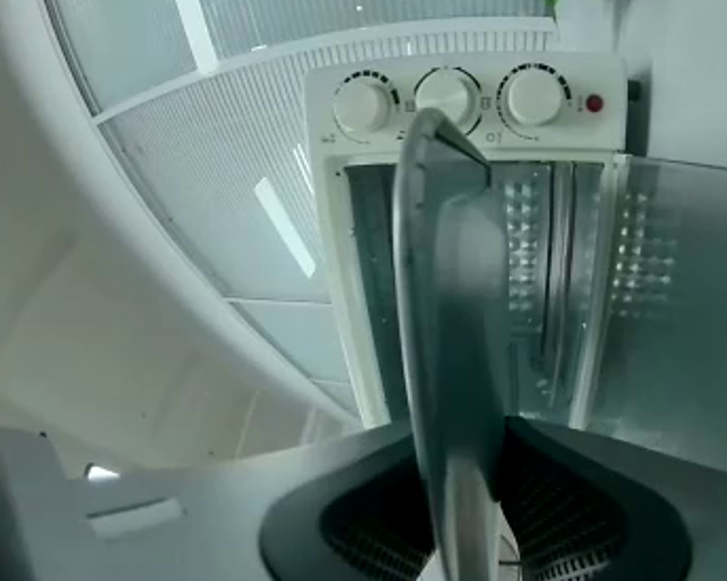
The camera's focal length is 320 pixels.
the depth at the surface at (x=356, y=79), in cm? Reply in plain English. The z-distance from the camera to the surface at (x=356, y=79) is 21.5 cm.
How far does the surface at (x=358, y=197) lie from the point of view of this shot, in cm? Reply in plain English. The distance between the camera and the surface at (x=358, y=197) comes out to 28.4 cm.
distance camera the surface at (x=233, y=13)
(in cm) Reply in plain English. The depth at the surface at (x=233, y=13) is 68.1 cm.
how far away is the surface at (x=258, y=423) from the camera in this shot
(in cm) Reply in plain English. The image puts the surface at (x=258, y=423) at a depth of 328.5 cm.
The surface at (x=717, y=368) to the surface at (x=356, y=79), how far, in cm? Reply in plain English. The straight-line distance between the surface at (x=717, y=368) and the surface at (x=356, y=79) is 29.8 cm.
